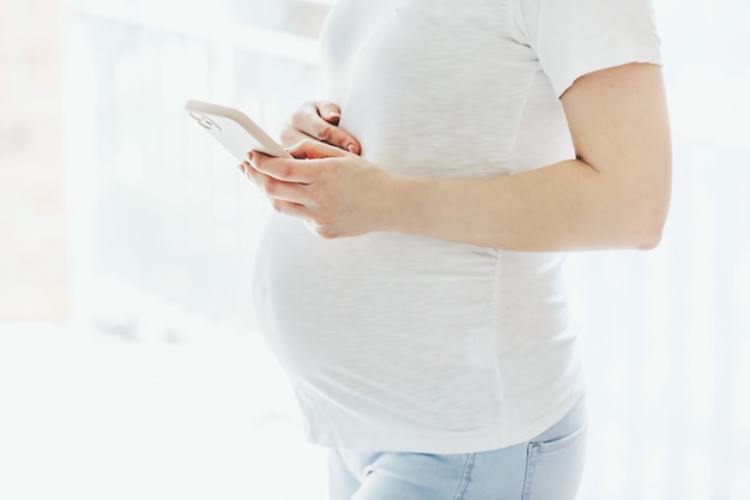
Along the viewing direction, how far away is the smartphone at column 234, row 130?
The depth is 1546 mm.
